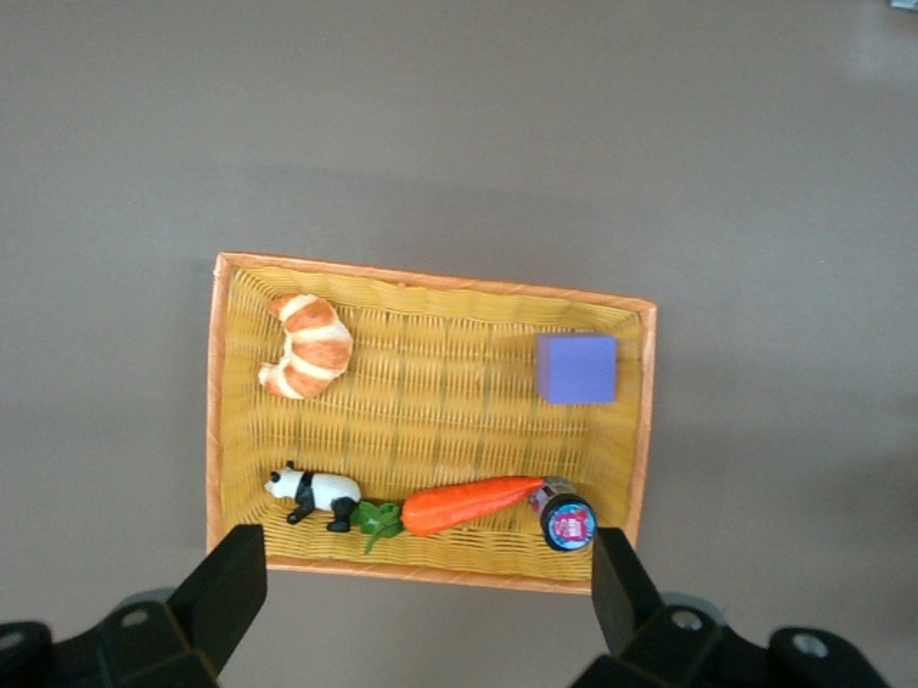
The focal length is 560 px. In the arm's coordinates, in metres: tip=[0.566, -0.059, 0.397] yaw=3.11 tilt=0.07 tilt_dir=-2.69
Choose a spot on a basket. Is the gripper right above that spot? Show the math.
Basket: at (435, 404)
Going straight down, the gripper lands at: (430, 390)
Gap right in the picture ≈ 0.004 m
Gap up in the picture ≈ -0.014 m
Picture right, in the arm's axes = (cos(yaw), sin(yaw)) = (cos(3.11), sin(3.11)) = (-1.000, 0.032)
Picture up, in the arm's axes = (-sin(yaw), cos(yaw)) = (-0.032, -1.000)
Move = gap right · picture right + gap up · picture up = 0.004 · (-1.000, 0.032) + (-0.014) · (-0.032, -1.000) = (-0.004, 0.014) m
New position = tip + move = (0.566, -0.059) + (-0.004, 0.014) = (0.562, -0.045) m
Length of the move = √((-0.004)² + 0.014²) = 0.015 m
Lined up (within 0.02 m)? 0.015 < 0.02, so yes
